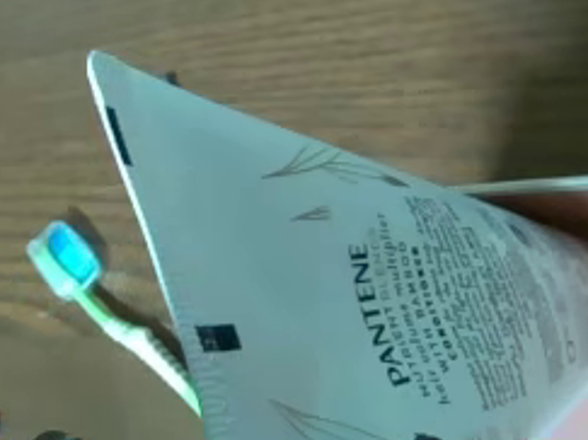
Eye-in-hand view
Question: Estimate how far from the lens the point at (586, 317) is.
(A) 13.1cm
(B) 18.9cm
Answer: (B) 18.9cm

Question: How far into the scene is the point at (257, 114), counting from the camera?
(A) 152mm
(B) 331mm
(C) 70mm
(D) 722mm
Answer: (B) 331mm

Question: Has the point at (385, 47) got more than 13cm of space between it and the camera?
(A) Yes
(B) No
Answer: (A) Yes

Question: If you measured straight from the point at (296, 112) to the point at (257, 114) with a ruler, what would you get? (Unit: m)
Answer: 0.018m.

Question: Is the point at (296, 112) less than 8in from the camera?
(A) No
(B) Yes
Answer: (A) No

